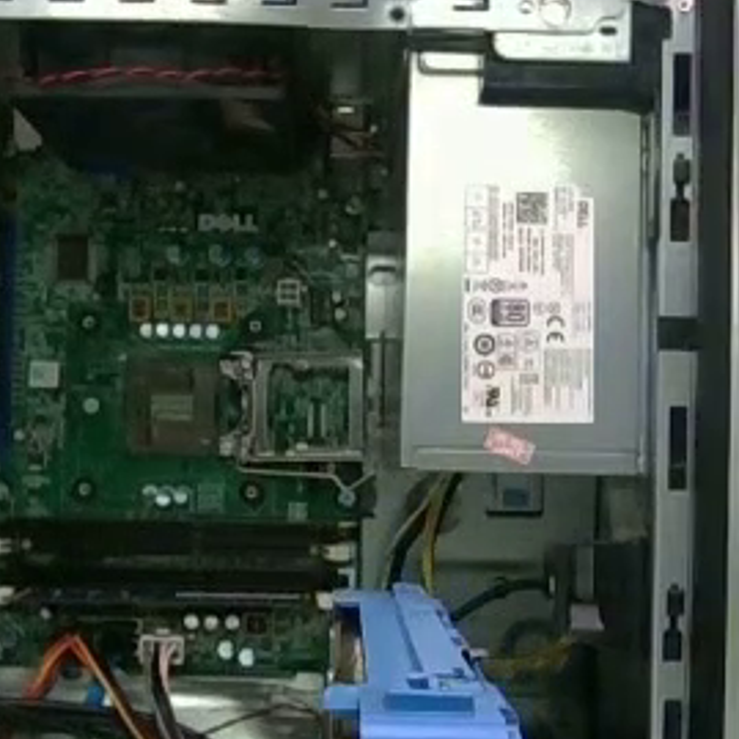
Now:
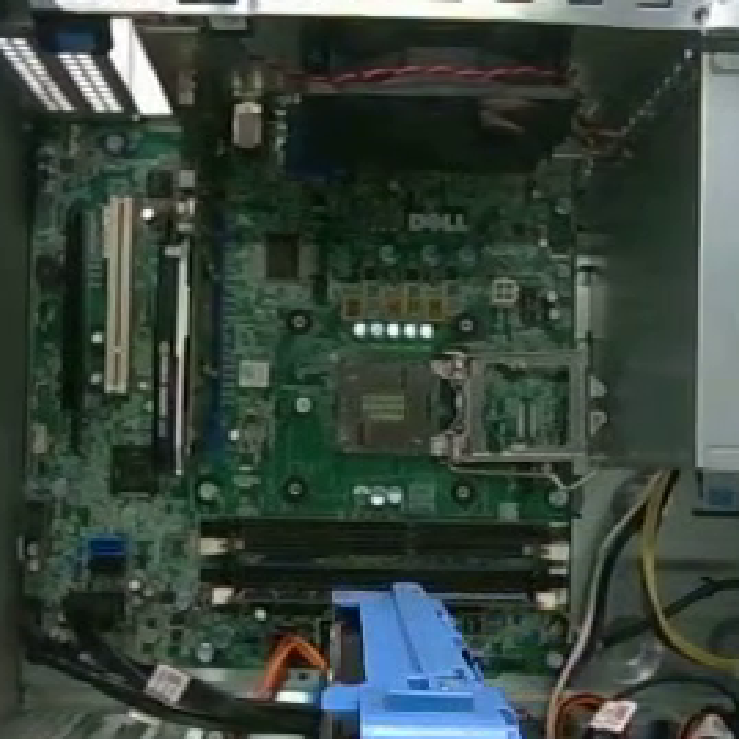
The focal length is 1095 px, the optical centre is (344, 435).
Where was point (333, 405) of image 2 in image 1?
[122, 405]
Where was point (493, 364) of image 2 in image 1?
[280, 364]
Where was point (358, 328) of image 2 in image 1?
[145, 328]
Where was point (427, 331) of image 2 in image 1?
[213, 331]
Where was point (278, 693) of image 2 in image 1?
[49, 692]
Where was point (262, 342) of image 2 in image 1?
[52, 342]
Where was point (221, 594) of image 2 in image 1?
[1, 594]
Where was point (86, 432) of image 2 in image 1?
out of view
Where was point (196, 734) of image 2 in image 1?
out of view
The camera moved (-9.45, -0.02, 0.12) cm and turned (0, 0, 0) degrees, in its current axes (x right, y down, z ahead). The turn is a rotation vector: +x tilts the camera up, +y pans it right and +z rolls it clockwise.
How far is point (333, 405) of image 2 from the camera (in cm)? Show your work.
Match in image 1: (122, 405)
Lens distortion: small
Without the rotation = (122, 405) rotated by (0, 0, 0) degrees = (122, 405)
Disparity in x = 122 - 333 = -211 px
Pixels from centre = 122 - 344 = -222 px
Depth = (focal length · move right - pixels from centre · move ahead) / disparity = (1095 · (-9.45) - (-222) · 0.12) / (-211) = (-10347.75 - (-26.64)) / (-211) = -10321.11 / (-211) = 48.9 cm
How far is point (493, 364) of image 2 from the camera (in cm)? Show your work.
Match in image 1: (280, 364)
Lens distortion: small
Without the rotation = (280, 364) rotated by (0, 0, 0) degrees = (280, 364)
Disparity in x = 280 - 493 = -213 px
Pixels from centre = 280 - 344 = -64 px
Depth = (focal length · move right - pixels from centre · move ahead) / disparity = (1095 · (-9.45) - (-64) · 0.12) / (-213) = (-10347.75 - (-7.68)) / (-213) = -10340.07 / (-213) = 48.5 cm
